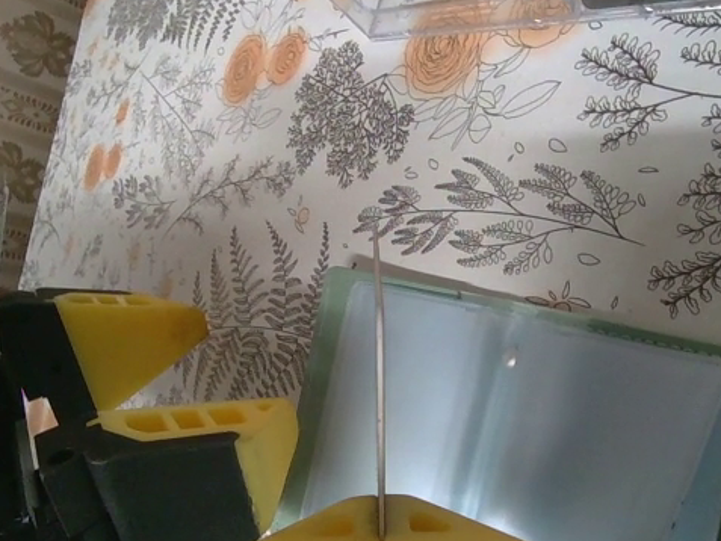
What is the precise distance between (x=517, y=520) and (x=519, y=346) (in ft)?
0.151

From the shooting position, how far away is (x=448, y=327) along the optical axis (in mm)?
181

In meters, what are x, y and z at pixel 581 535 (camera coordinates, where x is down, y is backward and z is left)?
(0.063, -0.136, -0.053)

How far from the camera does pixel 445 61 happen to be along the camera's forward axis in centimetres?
21.7

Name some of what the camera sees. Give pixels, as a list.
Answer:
- clear sleeve [550,437]

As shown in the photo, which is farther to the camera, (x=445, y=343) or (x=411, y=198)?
(x=411, y=198)

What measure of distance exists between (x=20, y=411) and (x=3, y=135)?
53.8 centimetres

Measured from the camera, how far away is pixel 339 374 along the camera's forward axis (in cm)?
21.2

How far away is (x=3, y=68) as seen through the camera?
24.40 inches

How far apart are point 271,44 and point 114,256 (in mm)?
192

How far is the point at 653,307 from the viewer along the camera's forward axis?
0.474 feet

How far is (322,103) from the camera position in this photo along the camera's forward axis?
26.6 centimetres

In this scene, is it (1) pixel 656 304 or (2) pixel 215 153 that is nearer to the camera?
(1) pixel 656 304

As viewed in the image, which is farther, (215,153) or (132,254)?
(132,254)

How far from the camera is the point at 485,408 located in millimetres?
166

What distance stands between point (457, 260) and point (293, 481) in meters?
0.102

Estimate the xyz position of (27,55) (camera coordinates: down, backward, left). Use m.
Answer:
(-0.226, -0.633, 0.349)

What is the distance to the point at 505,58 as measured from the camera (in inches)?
7.72
